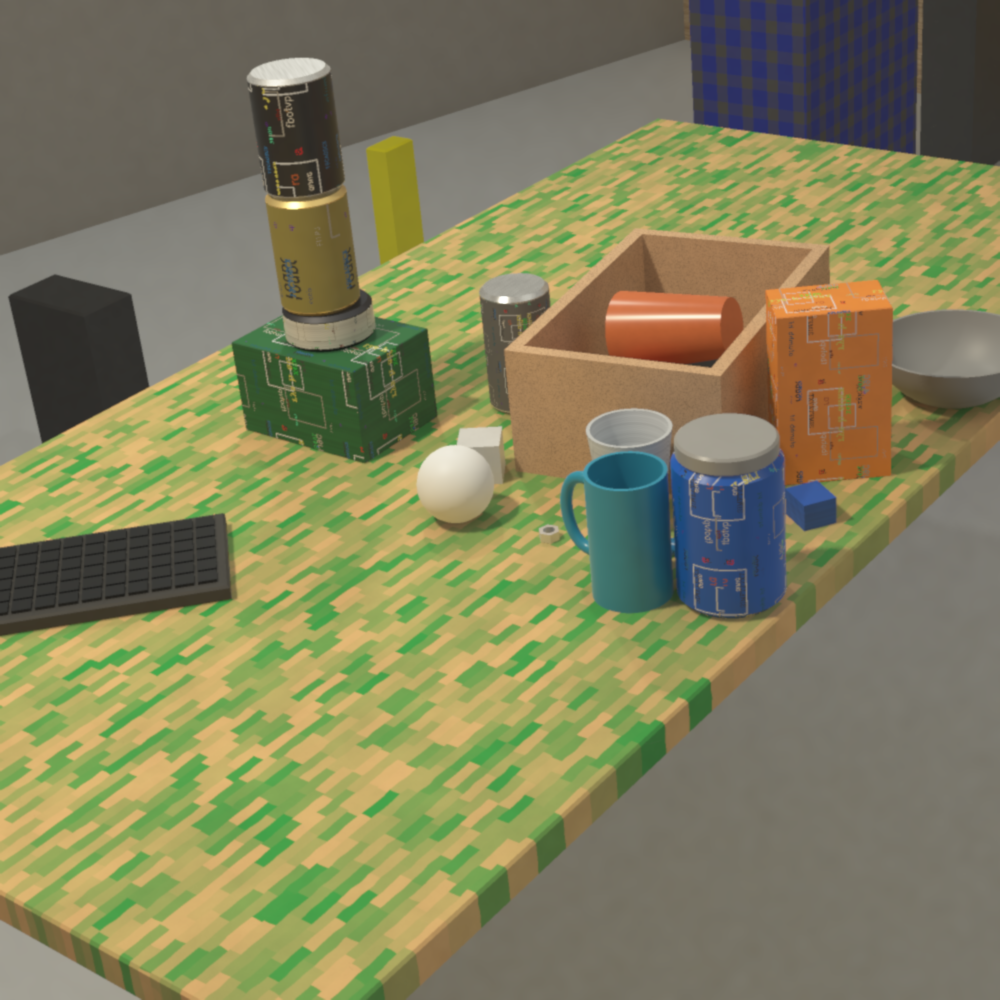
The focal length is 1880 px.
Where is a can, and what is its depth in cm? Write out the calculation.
Position in the image: (314, 253)
Endpoints: (306, 200), (321, 315)
Size in the image = √((321 − 306)² + (315 − 200)²) = 116 px
Real size ≈ 10.9 cm
Depth = focal length × real size / size in the image = 1880 × 10.9 / 116 = 176.7 cm
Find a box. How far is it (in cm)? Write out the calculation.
Position in the image: (831, 380)
Endpoints: (828, 284), (833, 480)
Size in the image = √((833 − 828)² + (480 − 284)²) = 196 px
Real size ≈ 16.9 cm
Depth = focal length × real size / size in the image = 1880 × 16.9 / 196 = 162.1 cm
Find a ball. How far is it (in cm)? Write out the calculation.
Position in the image: (455, 484)
Endpoints: (438, 449), (472, 518)
Size in the image = √((472 − 438)² + (518 − 449)²) = 77 px
Real size ≈ 6.5 cm
Depth = focal length × real size / size in the image = 1880 × 6.5 / 77 = 158.7 cm
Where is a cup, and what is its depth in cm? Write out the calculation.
Position in the image: (671, 326)
Endpoints: (605, 325), (741, 332)
Size in the image = √((741 − 605)² + (332 − 325)²) = 136 px
Real size ≈ 12.2 cm
Depth = focal length × real size / size in the image = 1880 × 12.2 / 136 = 168.6 cm
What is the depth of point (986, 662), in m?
2.803
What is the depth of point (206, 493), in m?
1.718
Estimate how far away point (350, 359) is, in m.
1.723
